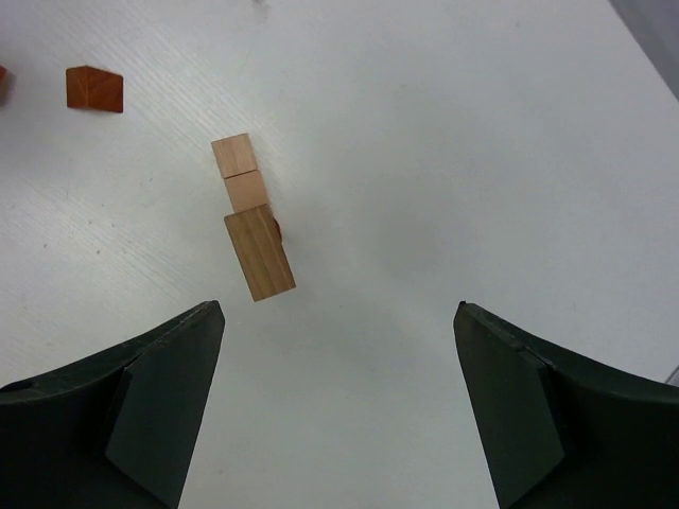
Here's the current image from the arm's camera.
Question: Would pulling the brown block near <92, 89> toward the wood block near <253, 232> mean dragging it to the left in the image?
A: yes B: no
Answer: B

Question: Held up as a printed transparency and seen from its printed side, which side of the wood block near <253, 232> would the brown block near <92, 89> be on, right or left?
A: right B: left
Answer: B

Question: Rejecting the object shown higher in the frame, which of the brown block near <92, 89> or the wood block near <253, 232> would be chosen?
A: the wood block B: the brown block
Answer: A

